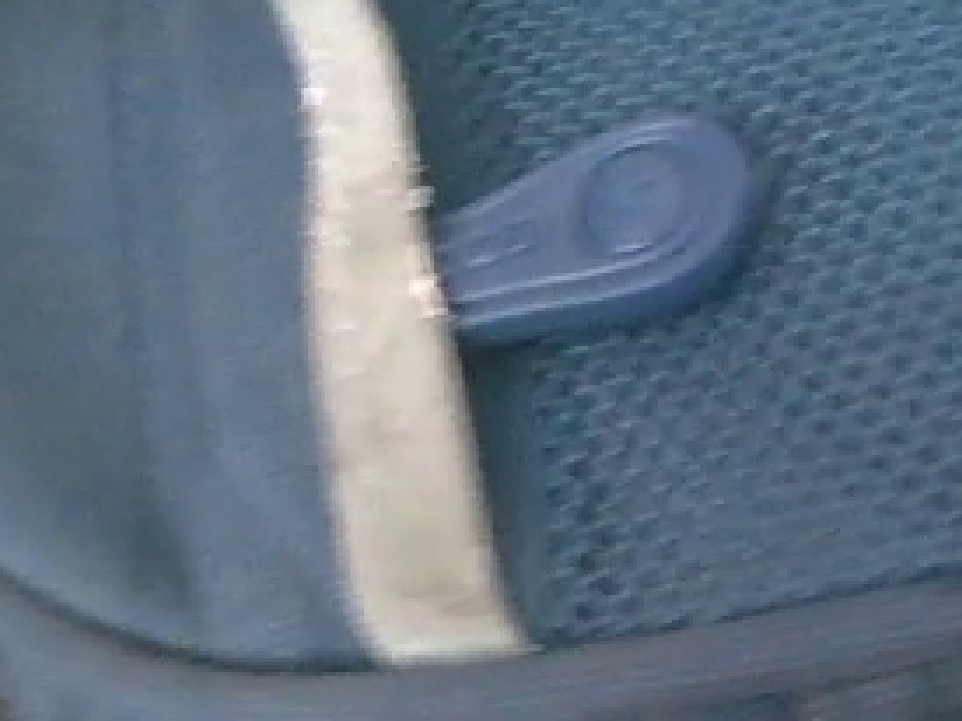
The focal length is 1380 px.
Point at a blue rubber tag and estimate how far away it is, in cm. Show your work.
Pixel: (596, 229)
Endpoints: (574, 150), (632, 326)
Apparent span = √((632 − 574)² + (326 − 150)²) = 185 px
True span ≈ 1.3 cm
Distance = focal length × true span ÷ apparent span = 1380 × 1.3 ÷ 185 = 9.7 cm
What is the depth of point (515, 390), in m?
0.092
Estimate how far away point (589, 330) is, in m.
0.090
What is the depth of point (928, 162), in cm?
8.5
